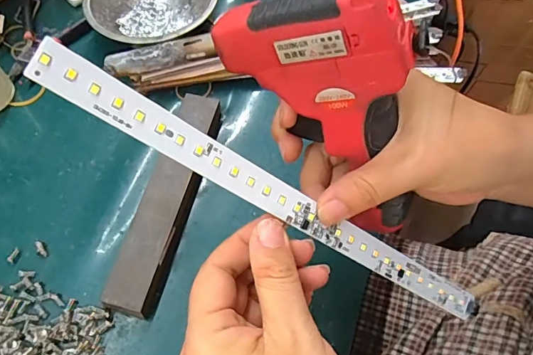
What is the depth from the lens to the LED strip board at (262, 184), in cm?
21.9
